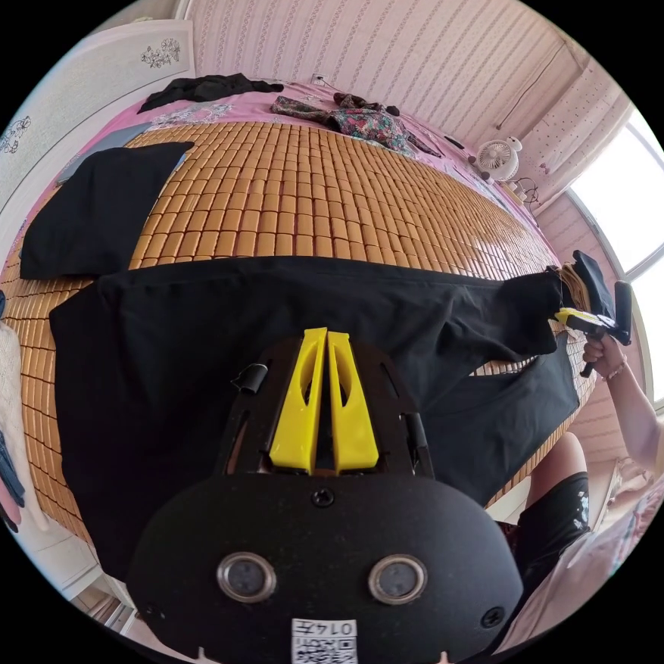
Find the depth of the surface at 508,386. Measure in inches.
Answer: 11.9
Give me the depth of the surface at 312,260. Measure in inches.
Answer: 10.5
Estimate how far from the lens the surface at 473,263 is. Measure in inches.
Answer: 16.6
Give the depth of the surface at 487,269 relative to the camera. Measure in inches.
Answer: 17.3
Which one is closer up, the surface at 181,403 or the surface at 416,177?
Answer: surface at 181,403
